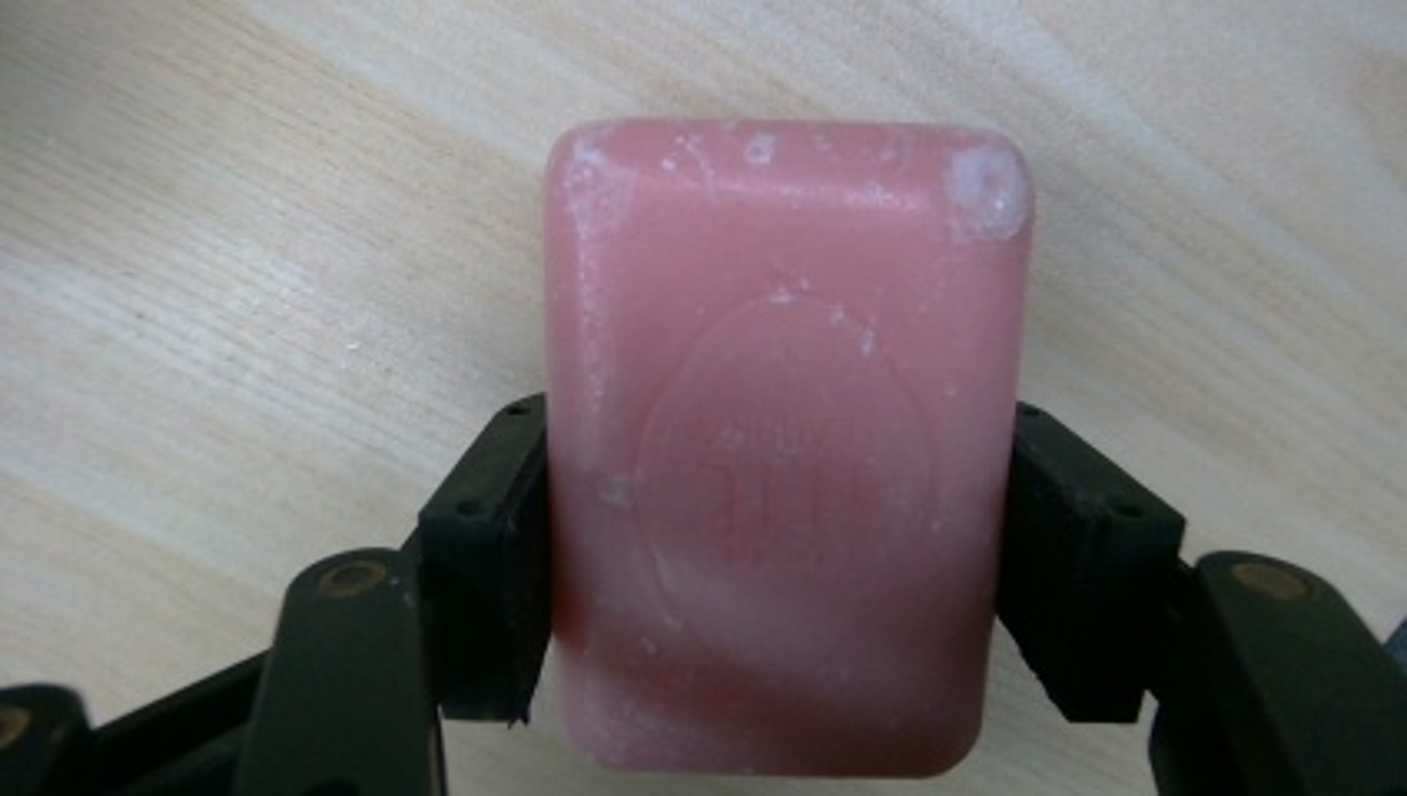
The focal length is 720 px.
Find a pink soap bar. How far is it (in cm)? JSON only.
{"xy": [788, 257], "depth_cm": 6.8}
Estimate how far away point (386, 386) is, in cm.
11.2
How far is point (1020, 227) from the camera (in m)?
0.069
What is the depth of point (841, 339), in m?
0.070
